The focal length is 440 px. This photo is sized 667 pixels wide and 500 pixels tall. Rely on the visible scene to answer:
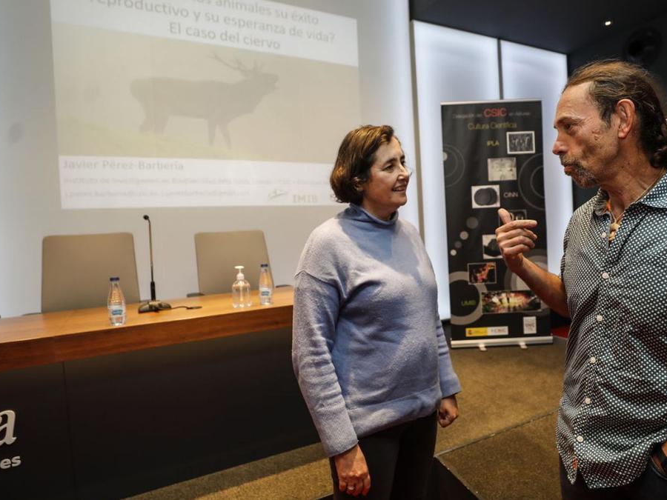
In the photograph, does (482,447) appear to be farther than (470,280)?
No

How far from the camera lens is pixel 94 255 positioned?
292cm

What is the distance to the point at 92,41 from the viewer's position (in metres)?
3.32

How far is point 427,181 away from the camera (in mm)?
4561

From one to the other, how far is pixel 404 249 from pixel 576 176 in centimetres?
49

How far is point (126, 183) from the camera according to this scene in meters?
3.44

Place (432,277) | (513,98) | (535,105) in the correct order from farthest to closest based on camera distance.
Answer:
(513,98), (535,105), (432,277)

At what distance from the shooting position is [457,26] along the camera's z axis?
4458mm

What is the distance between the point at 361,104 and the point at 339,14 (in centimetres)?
81

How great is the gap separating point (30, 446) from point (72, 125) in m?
2.29

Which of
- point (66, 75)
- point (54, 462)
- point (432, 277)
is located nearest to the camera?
point (432, 277)

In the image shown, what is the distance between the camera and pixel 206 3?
3554mm

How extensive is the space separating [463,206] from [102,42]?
3118mm

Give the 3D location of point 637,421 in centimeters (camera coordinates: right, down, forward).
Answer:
(56, 31, 76)

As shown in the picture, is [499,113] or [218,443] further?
[499,113]

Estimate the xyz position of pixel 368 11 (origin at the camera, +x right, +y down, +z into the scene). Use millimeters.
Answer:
(346, -2282, 4193)

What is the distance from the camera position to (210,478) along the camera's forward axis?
2.14 metres

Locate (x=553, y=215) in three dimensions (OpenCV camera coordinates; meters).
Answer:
(2.65, -0.41, 5.07)

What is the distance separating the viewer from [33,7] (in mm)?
3206

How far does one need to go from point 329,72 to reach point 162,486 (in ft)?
11.2

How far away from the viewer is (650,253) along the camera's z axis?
76 cm

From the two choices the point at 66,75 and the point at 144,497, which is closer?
the point at 144,497

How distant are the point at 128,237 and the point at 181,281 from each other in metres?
0.76
